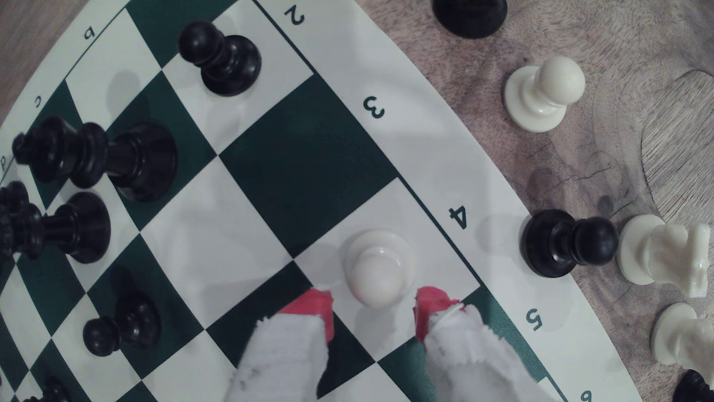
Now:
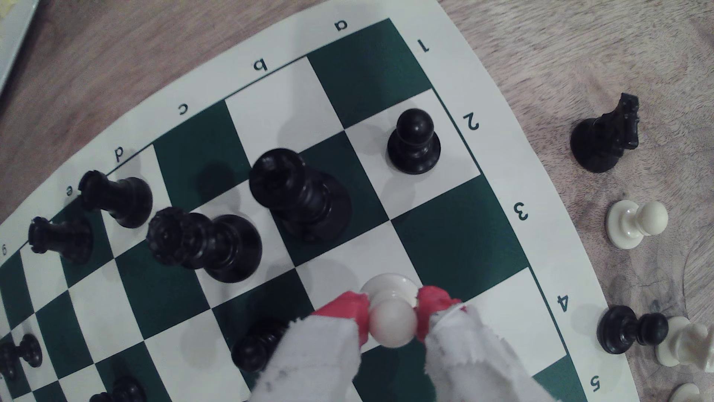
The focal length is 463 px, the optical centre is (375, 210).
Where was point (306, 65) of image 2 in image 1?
[126, 17]
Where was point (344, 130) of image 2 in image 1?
[161, 69]
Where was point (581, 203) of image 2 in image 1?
[461, 80]
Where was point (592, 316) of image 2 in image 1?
[509, 229]
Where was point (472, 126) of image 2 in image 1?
[296, 21]
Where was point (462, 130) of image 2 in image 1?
[284, 28]
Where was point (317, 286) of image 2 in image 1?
[162, 249]
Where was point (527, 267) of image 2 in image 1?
[396, 178]
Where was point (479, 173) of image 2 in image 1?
[311, 73]
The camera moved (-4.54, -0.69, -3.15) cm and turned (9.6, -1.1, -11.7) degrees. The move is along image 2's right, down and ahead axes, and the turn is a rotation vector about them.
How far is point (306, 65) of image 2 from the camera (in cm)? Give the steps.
In image 1: (126, 17)
Lens distortion: too large to triangulate
Depth ~ 16.9 cm
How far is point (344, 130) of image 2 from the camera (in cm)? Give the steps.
In image 1: (161, 69)
Lens distortion: too large to triangulate
Depth ~ 16.4 cm
